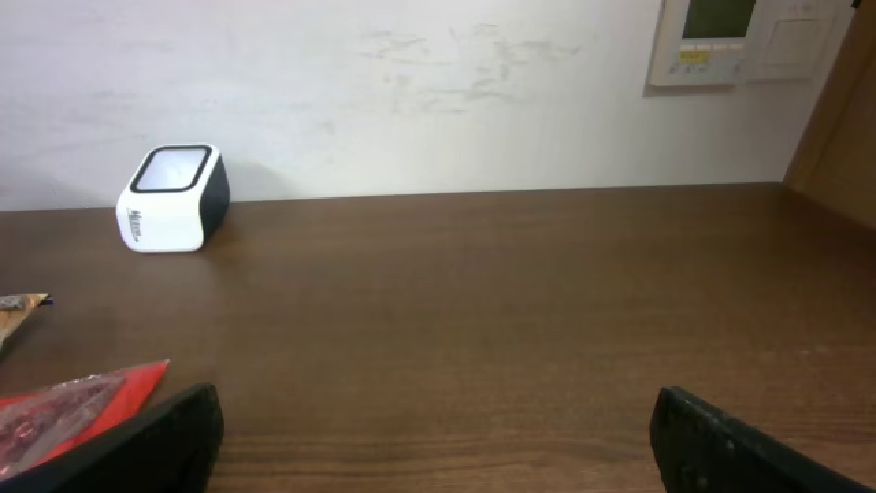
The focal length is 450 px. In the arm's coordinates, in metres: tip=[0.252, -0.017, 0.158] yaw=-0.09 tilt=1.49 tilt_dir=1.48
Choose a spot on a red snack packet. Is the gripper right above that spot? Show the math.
Red snack packet: pixel (52, 418)
Spot straight below the gripper: below the image
Gap right in the image ≈ -0.246 m
Gap up in the image ≈ 0.123 m
Image right, in the arm's axes = (cos(yaw), sin(yaw)) = (cos(-0.09), sin(-0.09)) = (0.996, -0.090)
Image up, in the arm's axes = (-sin(yaw), cos(yaw)) = (0.090, 0.996)
Move = gap right * image right + gap up * image up = -0.246 * (0.996, -0.090) + 0.123 * (0.090, 0.996) = (-0.234, 0.145) m
Goal = tip + move = (0.252, -0.017) + (-0.234, 0.145) = (0.018, 0.128) m
Length of the move = sqrt((-0.234)^2 + 0.145^2) = 0.275 m
Lined up (within 0.02 m)? 0.275 >= 0.02, so no
